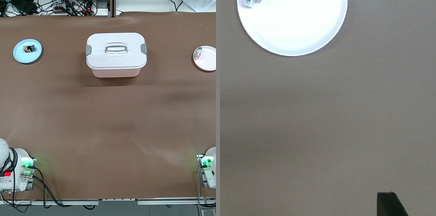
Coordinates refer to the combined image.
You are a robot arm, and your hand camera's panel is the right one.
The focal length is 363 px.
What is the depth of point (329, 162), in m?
0.649
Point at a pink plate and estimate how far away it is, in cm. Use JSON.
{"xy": [301, 10], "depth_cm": 62.0}
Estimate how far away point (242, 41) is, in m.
0.630
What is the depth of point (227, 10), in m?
0.625
